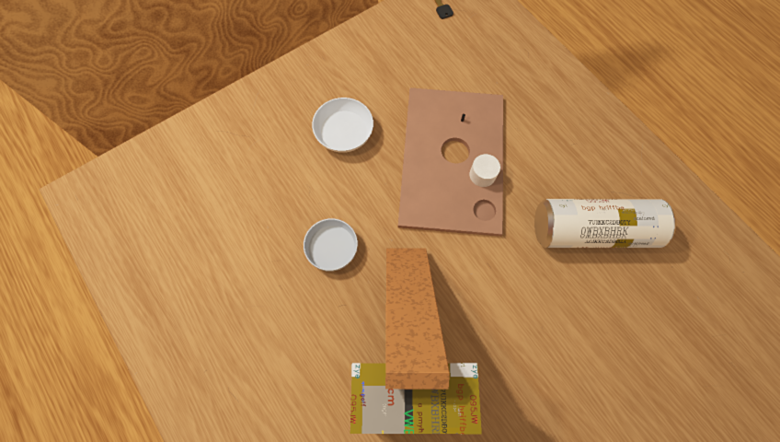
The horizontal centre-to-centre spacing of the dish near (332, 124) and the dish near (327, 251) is 14.9 cm.
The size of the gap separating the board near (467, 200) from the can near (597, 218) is 3.6 cm.
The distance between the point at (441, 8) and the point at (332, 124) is 23.3 cm.
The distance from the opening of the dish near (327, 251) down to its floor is 1.3 cm.
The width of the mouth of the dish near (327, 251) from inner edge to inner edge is 5.6 cm.
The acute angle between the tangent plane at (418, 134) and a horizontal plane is 0°.
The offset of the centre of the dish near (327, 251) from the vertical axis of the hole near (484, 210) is 17.9 cm.
